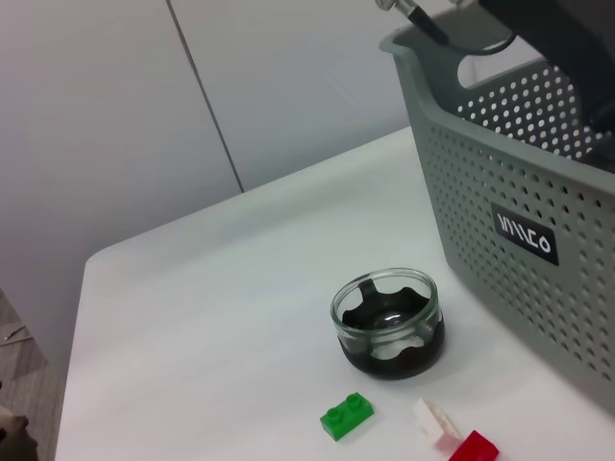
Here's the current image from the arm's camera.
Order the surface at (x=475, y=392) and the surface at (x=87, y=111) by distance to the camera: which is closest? The surface at (x=475, y=392)
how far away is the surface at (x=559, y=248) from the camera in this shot 293 mm
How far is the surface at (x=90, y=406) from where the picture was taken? 477 mm
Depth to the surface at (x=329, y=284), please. 523 mm
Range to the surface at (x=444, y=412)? 359 mm
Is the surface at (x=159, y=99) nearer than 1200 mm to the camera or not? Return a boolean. True
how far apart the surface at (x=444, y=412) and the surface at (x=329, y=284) 188 mm
